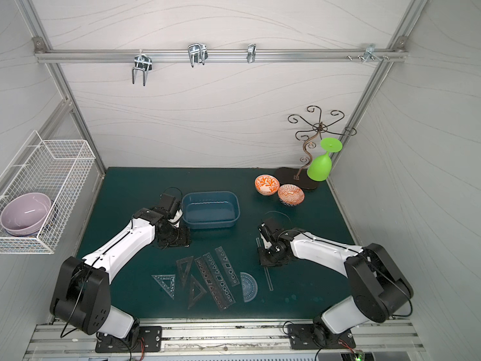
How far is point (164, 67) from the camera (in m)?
0.878
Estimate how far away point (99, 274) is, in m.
0.437
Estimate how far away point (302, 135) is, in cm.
90.4
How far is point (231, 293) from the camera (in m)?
0.846
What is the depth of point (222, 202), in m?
1.096
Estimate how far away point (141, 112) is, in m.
1.023
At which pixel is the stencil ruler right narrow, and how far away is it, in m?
(231, 275), 0.885 m
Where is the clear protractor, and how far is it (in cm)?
(249, 288), 85.9 cm
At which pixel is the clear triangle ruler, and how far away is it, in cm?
(167, 281), 87.2 cm
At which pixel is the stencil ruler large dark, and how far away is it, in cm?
(209, 269), 89.8 cm
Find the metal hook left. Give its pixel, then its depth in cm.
(143, 63), 79.4 cm
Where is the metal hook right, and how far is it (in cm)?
(369, 52), 77.5 cm
